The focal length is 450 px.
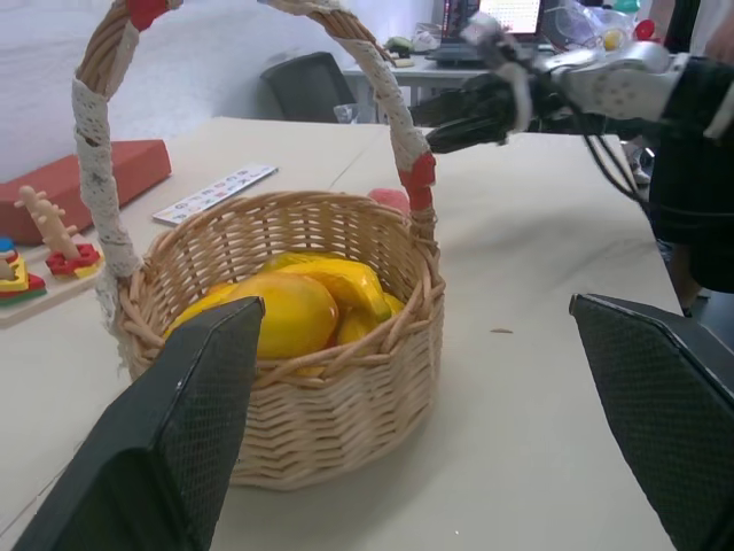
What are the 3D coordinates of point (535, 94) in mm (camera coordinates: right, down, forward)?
(149, -162, 399)

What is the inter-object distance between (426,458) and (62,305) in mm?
356

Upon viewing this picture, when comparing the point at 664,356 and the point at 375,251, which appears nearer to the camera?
the point at 664,356

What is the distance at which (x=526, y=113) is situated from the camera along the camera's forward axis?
1.306 ft

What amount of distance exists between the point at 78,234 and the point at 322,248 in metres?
0.310

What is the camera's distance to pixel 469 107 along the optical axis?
408 millimetres

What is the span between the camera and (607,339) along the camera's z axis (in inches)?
3.46

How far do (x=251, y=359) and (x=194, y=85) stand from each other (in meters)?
0.904

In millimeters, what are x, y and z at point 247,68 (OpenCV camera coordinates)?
(-251, -440, 948)

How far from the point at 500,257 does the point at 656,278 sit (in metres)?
0.141

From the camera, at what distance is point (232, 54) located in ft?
2.999

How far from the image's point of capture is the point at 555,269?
0.419 metres

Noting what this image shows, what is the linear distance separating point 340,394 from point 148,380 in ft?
0.516

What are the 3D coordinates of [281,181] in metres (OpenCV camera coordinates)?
(-0.121, -0.135, 0.645)

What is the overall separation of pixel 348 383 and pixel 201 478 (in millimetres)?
152

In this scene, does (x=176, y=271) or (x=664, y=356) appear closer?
(x=664, y=356)

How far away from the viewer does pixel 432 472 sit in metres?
0.257

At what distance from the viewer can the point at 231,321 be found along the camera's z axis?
0.275 ft

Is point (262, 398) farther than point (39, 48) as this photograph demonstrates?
No

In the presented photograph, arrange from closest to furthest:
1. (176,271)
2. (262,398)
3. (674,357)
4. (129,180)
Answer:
(674,357)
(262,398)
(176,271)
(129,180)

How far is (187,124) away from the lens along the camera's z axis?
0.856 meters

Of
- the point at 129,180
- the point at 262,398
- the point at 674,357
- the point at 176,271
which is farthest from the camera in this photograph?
the point at 129,180

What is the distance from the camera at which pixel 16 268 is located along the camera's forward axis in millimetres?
442
